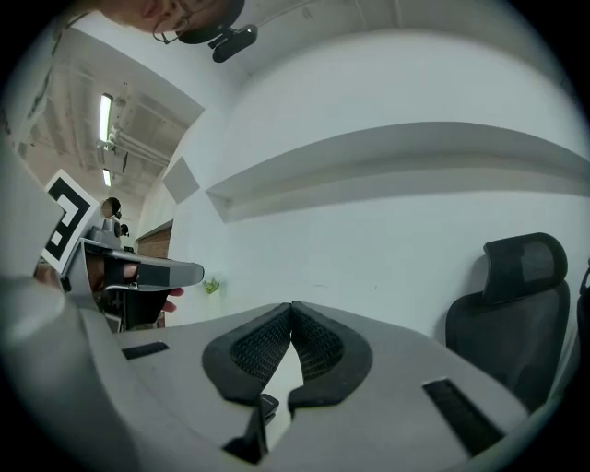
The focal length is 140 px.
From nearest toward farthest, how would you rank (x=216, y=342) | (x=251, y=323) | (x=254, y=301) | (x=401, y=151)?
(x=216, y=342)
(x=251, y=323)
(x=401, y=151)
(x=254, y=301)

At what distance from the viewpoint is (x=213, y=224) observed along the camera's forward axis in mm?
697

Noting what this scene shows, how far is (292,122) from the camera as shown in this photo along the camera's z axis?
441 mm

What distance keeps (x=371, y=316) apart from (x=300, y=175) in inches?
22.75

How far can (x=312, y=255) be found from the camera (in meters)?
0.485

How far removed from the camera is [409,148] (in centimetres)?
34.1

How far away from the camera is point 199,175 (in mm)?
630

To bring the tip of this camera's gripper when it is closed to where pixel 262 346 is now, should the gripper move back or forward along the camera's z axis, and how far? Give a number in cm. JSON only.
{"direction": "back", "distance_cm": 3.7}

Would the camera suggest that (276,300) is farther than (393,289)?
Yes

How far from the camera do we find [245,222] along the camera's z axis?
2.199ft

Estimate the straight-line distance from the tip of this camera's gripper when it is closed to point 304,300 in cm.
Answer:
40.0

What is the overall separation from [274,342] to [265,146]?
0.589 metres

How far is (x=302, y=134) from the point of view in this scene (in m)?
0.406

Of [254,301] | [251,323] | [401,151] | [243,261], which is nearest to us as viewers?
[251,323]

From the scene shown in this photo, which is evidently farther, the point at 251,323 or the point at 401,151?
the point at 401,151

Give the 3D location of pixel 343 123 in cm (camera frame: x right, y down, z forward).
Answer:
(14.5, -33.4, 34.4)

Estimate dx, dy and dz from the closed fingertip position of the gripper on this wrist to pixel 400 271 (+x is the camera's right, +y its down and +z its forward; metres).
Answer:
(0.318, 0.059, 0.242)

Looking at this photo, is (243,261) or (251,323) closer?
(251,323)

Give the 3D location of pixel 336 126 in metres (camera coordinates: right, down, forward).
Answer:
(0.123, -0.324, 0.353)

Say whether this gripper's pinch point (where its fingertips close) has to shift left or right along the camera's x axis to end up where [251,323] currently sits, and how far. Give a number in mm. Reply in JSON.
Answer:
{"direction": "left", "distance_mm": 19}

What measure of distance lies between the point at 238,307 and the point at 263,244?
32.6cm

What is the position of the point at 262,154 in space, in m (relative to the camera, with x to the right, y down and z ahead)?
(-0.126, -0.302, 0.482)

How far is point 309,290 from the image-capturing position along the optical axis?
1.515 feet

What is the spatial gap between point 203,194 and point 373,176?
0.798m

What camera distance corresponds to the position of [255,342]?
0.213ft

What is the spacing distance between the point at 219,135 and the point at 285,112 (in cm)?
52.1

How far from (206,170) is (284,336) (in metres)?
0.866
